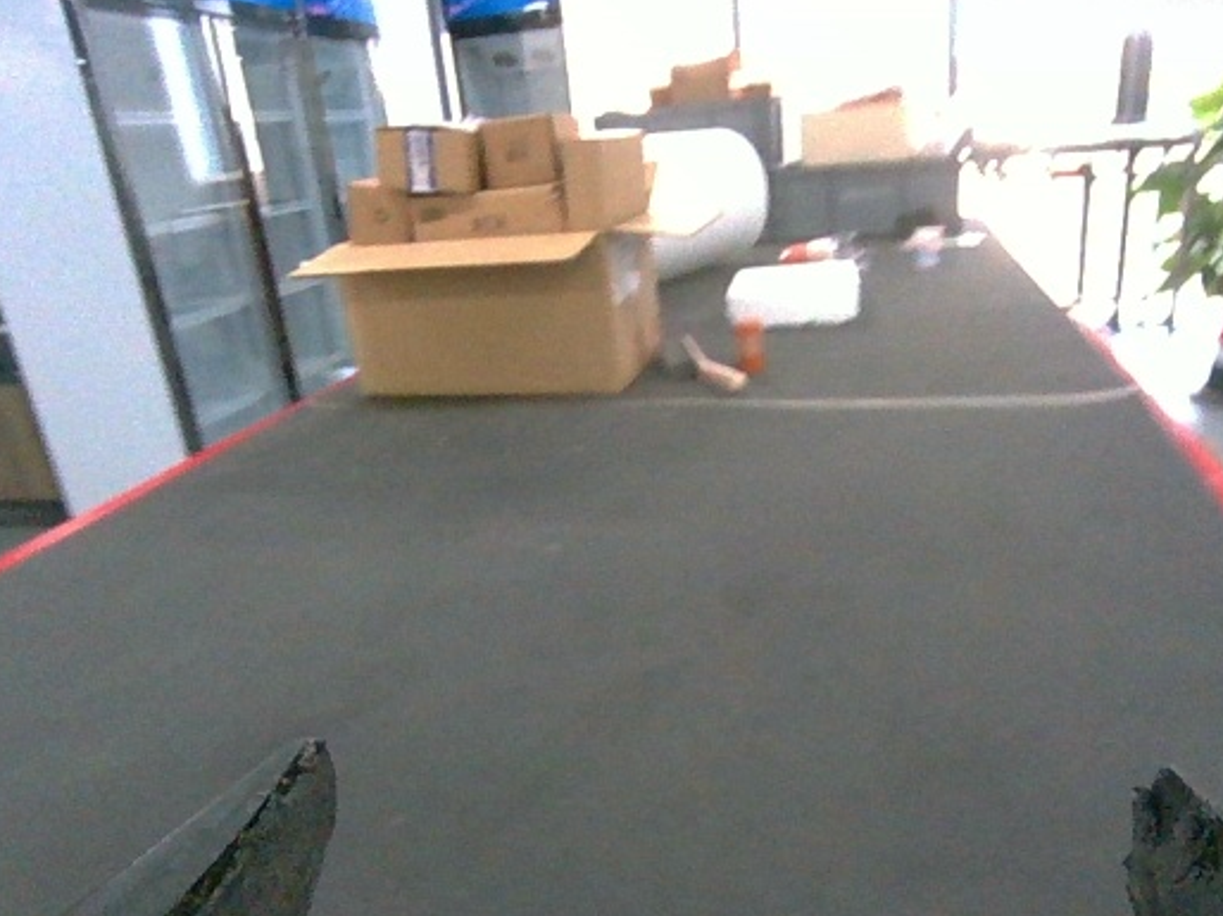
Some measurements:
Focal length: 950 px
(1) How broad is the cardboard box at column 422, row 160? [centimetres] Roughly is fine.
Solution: 10 cm.
